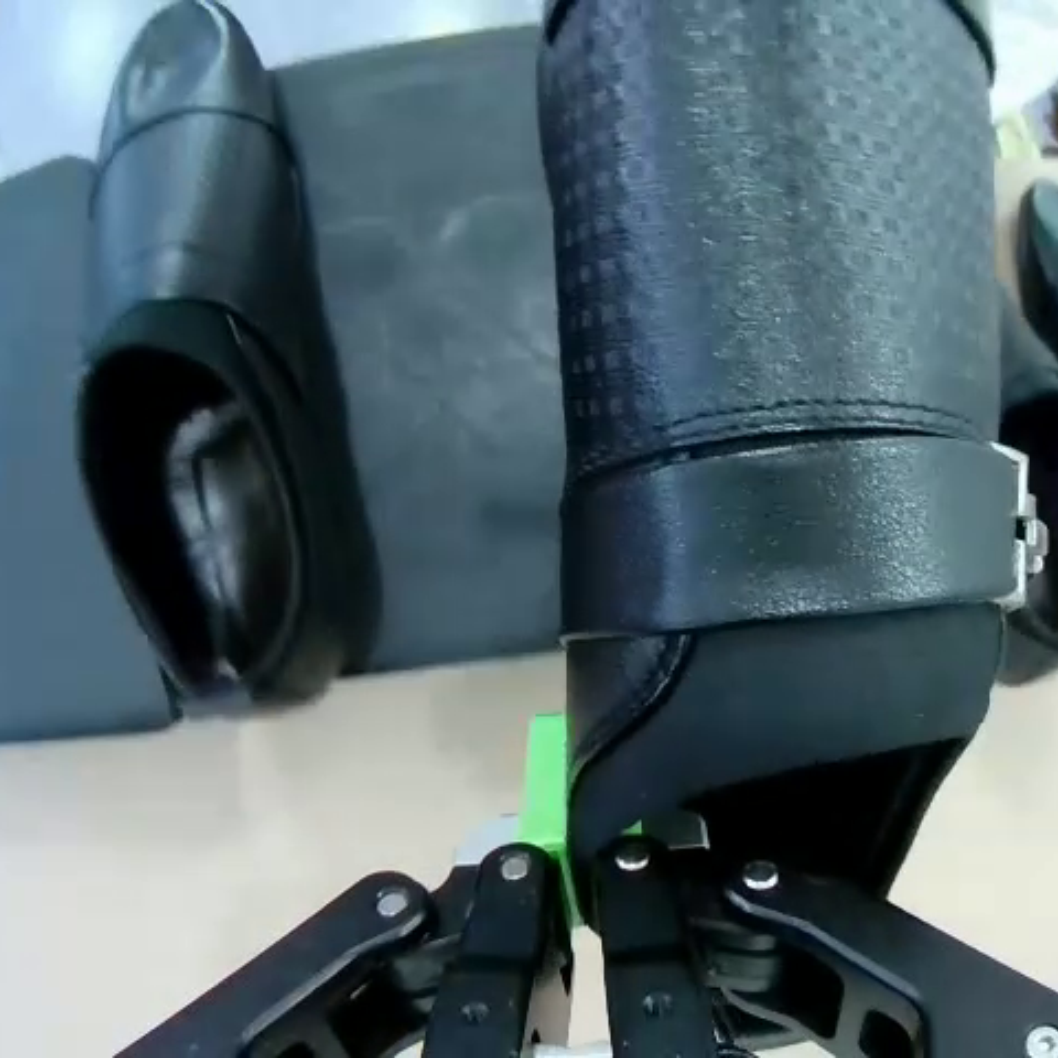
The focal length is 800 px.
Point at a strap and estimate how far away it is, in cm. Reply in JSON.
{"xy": [832, 527], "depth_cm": 8.7}
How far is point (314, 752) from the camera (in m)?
0.358
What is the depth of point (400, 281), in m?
0.286
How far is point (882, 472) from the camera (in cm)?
8.7
